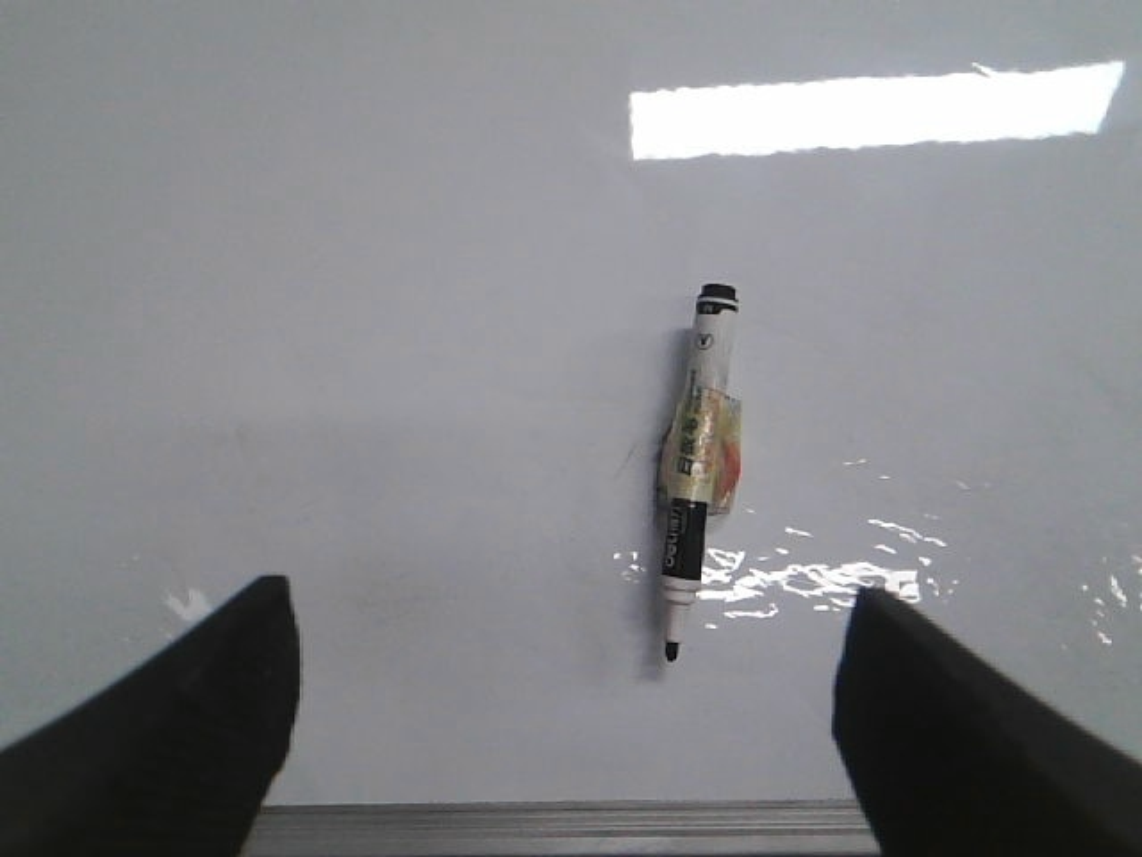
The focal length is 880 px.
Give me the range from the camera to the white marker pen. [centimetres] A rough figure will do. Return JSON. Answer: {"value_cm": 31}
